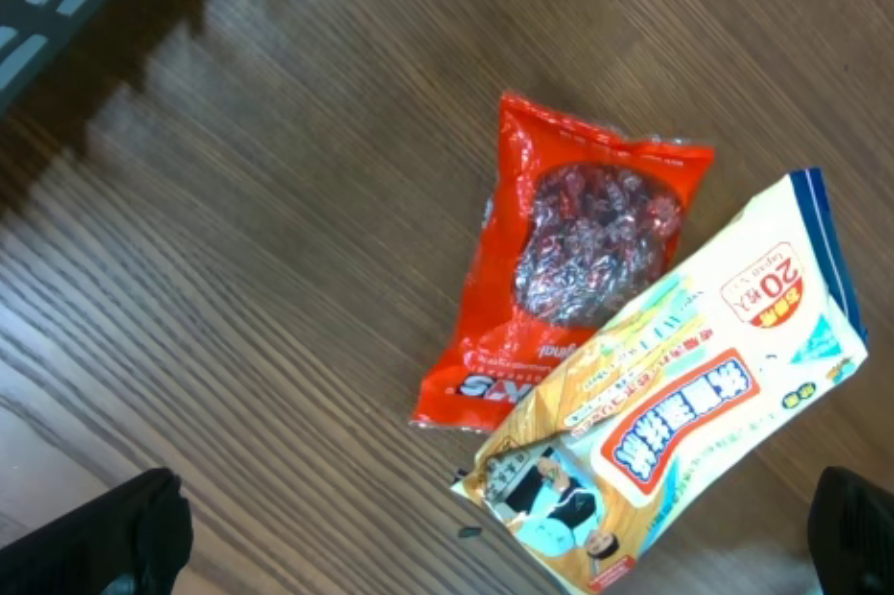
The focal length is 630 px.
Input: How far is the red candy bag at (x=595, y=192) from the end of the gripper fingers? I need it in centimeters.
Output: 20 centimeters
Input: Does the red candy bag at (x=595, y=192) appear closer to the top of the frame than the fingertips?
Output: yes
